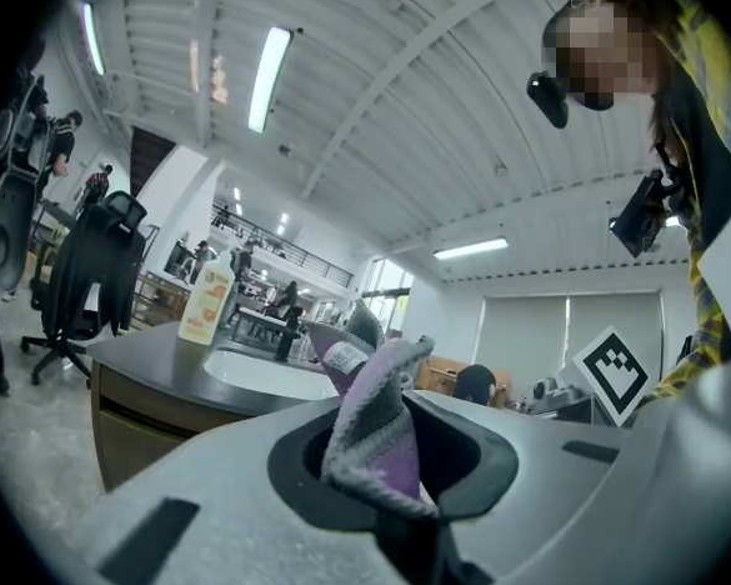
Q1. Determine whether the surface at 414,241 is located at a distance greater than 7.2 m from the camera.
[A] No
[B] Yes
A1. A

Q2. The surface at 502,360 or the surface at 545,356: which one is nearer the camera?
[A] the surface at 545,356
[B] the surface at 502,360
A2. A

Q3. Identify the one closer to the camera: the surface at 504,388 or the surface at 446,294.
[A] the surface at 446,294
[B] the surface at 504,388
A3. B

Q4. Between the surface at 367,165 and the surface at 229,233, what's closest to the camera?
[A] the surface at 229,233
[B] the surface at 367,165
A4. B

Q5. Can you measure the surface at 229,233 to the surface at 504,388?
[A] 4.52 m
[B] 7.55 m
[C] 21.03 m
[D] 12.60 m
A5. B

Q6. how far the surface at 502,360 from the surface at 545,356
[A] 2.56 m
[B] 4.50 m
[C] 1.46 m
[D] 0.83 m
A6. D

